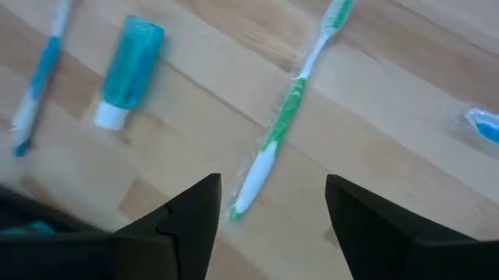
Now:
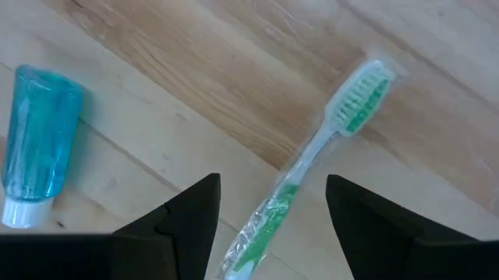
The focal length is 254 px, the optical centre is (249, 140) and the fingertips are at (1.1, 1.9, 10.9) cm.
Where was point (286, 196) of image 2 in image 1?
[297, 87]
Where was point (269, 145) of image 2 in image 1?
[283, 57]
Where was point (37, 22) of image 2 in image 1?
out of view
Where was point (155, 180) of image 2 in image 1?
[205, 94]
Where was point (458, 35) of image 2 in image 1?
out of view
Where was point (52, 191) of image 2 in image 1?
[131, 104]
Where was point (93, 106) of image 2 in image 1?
[170, 47]
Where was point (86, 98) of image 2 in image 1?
[167, 42]
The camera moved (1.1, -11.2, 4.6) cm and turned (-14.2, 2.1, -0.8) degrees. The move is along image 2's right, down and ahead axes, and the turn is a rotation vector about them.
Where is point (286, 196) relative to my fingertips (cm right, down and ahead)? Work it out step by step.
Same point in image 1: (297, 87)
Lens distortion: small
Corrected for the turn = (297, 87) rotated by (14.2, -2.1, 0.8) degrees = (292, 18)
Disparity in y = 18 − 196 = -178 px
Pixels from centre = 18 − 140 = -122 px
Depth = (focal length × move down − pixels from centre × move ahead) ÷ disparity = (254 × (-11.2) − (-122) × 4.6) ÷ (-178) = (-2844.8 − (-561.2)) ÷ (-178) = -2283.6 ÷ (-178) = 12.8 cm
Right of the camera = (x − centre x) × depth ÷ focal length = (286 − 249) × 12.8 ÷ 254 = 1.9 cm
Down from the camera = (y − centre y) × depth ÷ focal length = (196 − 140) × 12.8 ÷ 254 = 2.8 cm
From the fingertips = (right, down, depth) − fingertips = (1.9, 2.8, 12.8) − (1.1, 1.9, 10.9) = (0.8, 0.9, 1.9) cm
Between the fingers? maybe
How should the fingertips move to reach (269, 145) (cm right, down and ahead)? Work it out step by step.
Same point in image 1: (283, 57)
Lens distortion: small
Corrected for the turn = (283, 57) rotated by (14.2, -2.1, 0.8) degrees = (279, -19)
Disparity in y = -19 − 145 = -164 px
Pixels from centre = -19 − 140 = -159 px
Depth = (focal length × move down − pixels from centre × move ahead) ÷ disparity = (254 × (-11.2) − (-159) × 4.6) ÷ (-164) = (-2844.8 − (-731.4)) ÷ (-164) = -2113.4 ÷ (-164) = 12.9 cm
Right of the camera = (x − centre x) × depth ÷ focal length = (269 − 249) × 12.9 ÷ 254 = 1.0 cm
Down from the camera = (y − centre y) × depth ÷ focal length = (145 − 140) × 12.9 ÷ 254 = 0.3 cm
From the fingertips = (right, down, depth) − fingertips = (1.0, 0.3, 12.9) − (1.1, 1.9, 10.9) = (-0.1, -1.6, 2.0) cm
Between the fingers? no
